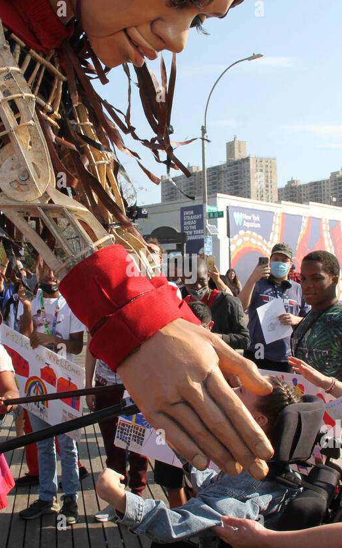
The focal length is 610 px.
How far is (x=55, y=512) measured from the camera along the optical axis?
4.34 metres

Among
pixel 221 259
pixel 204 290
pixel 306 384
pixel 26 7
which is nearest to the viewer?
pixel 26 7

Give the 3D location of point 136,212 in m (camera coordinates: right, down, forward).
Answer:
(-0.10, -0.18, 1.78)

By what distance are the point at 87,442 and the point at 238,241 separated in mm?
12679

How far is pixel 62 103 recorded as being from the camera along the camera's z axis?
169 centimetres

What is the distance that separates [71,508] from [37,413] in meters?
0.83

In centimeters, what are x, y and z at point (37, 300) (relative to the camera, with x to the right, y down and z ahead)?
(-124, 25, 569)

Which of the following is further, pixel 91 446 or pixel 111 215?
pixel 91 446

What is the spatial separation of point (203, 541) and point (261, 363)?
2.77 meters

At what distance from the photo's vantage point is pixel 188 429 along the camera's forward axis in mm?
1110

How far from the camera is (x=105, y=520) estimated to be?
13.8 ft

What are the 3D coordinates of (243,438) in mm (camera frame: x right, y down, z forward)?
(132, 300, 1111)

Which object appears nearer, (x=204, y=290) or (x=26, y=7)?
(x=26, y=7)

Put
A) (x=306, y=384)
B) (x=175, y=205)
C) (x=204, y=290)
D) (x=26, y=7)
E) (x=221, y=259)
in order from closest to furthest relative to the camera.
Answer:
(x=26, y=7) → (x=306, y=384) → (x=204, y=290) → (x=221, y=259) → (x=175, y=205)

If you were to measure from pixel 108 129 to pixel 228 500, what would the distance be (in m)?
1.42

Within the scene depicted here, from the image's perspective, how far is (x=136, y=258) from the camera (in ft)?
4.85

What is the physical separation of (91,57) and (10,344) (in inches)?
120

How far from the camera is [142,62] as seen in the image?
5.24ft

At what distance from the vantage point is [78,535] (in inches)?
157

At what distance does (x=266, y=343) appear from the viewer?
4.69 metres

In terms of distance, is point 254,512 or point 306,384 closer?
point 254,512

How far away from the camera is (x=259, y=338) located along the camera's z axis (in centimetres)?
486

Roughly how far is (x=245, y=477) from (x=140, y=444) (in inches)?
52.2
